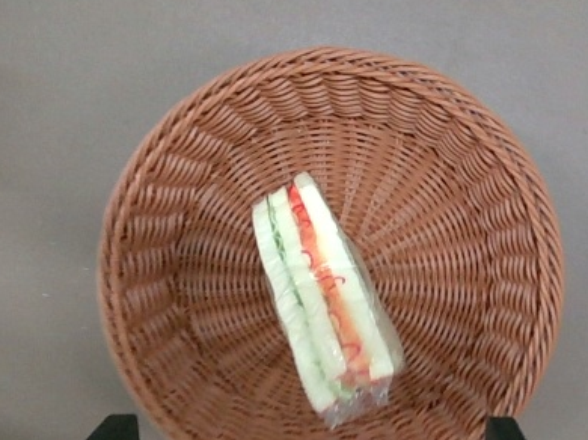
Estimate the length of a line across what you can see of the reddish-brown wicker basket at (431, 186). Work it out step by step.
True size ≈ 28.9 cm
Opposite edges: (100, 275), (561, 275)
Size in pixels = 561 − 100 = 461 px
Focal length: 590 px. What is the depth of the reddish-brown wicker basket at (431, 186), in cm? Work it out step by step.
Distance from the camera = focal length × true size / size in pixels = 590 × 28.9 / 461 = 37.0 cm
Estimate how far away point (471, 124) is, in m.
0.349
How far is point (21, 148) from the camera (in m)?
0.407
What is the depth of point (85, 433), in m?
0.434
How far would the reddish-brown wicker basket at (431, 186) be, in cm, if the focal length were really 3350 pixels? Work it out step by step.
Distance from the camera = focal length × true size / size in pixels = 3350 × 28.9 / 461 = 210.0 cm
